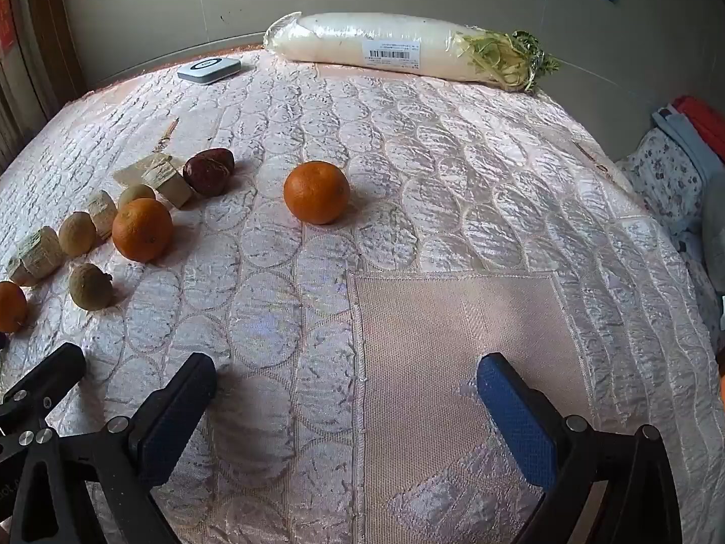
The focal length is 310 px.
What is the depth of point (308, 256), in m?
0.144
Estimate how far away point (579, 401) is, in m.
0.094
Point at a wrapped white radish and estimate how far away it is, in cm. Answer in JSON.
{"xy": [404, 46], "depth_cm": 25.3}
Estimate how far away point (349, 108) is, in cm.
23.6
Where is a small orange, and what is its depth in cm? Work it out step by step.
Position in the image: (316, 191)
Opposite edges: (283, 193), (350, 193)
Size in the image = 350 - 283 = 67 px
Real size ~ 3.3 cm
Depth = focal length * real size / size in the image = 310 * 3.3 / 67 = 15.3 cm
